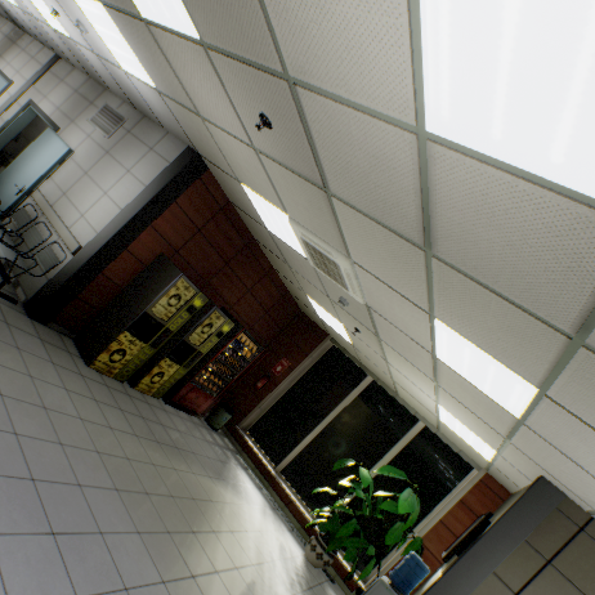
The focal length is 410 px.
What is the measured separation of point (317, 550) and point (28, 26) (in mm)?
12284

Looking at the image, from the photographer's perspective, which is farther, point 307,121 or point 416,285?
point 416,285

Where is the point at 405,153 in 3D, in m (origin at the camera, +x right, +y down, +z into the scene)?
(0.55, -0.74, 2.30)

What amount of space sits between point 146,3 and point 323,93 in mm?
2010

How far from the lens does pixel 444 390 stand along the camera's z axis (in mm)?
5358

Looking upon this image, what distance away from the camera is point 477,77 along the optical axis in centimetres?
164

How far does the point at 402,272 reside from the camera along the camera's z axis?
3518 millimetres

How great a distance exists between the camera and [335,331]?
8.46 m

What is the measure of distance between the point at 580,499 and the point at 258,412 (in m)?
6.15

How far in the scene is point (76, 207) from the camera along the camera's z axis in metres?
6.27

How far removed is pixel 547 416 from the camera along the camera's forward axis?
3.46 metres

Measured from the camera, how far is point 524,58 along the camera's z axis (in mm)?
1458

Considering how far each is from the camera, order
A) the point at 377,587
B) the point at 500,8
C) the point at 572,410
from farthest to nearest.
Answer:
the point at 377,587 → the point at 572,410 → the point at 500,8

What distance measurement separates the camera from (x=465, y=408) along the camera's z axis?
5231 millimetres

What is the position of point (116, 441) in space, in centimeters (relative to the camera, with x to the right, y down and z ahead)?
(-216, 172, 461)

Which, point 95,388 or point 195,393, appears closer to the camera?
point 95,388

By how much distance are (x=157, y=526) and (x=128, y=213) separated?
4.09 m

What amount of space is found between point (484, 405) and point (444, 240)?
2.63 metres

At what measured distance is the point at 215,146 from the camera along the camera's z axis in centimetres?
495

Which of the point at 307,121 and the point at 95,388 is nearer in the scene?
the point at 307,121

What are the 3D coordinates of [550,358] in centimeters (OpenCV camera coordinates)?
(159, 40, 274)

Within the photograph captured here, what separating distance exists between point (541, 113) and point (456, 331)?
89.9 inches

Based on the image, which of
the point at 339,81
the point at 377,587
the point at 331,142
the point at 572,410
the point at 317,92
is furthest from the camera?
the point at 377,587
